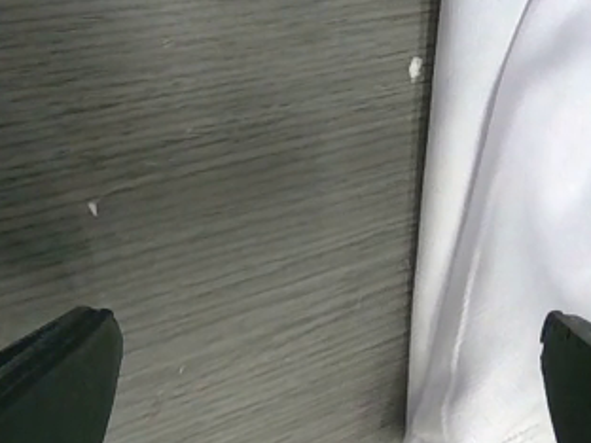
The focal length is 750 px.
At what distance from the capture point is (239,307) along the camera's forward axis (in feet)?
0.60

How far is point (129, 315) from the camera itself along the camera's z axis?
0.17 meters

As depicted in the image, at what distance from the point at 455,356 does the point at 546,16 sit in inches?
3.90

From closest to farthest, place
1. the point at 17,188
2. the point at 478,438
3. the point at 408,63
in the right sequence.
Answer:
the point at 17,188 < the point at 408,63 < the point at 478,438

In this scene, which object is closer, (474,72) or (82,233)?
(82,233)

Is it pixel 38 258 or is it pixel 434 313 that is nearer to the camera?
pixel 38 258

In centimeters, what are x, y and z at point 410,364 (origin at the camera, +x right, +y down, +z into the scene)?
(3.5, 4.3, 22.1)

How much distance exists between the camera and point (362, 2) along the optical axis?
16.2 cm

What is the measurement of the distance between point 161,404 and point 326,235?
0.189 feet

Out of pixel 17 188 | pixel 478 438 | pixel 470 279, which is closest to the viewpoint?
pixel 17 188

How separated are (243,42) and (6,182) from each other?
53 millimetres

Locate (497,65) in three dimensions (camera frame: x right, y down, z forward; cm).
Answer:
(5.0, -3.9, 18.2)

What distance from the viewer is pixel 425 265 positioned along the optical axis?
0.20m

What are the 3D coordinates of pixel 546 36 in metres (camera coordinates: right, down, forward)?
(0.063, -0.047, 0.185)

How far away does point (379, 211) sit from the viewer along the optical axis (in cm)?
19.0

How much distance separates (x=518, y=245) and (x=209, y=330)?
0.09 m

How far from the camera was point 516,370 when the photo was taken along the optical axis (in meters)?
0.23

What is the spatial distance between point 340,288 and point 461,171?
0.144ft

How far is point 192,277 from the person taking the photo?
17.2cm

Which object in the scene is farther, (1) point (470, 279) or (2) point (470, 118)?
(1) point (470, 279)

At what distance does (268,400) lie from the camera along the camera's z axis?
0.657 ft

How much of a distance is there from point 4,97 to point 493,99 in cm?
11.4

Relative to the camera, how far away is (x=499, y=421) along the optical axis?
0.24m
